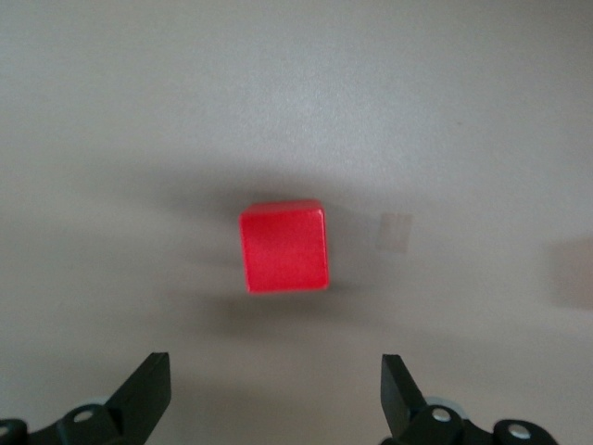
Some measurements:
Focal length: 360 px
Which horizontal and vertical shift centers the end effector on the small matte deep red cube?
right 0.0in / up 2.1in

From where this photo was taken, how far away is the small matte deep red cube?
8.5in

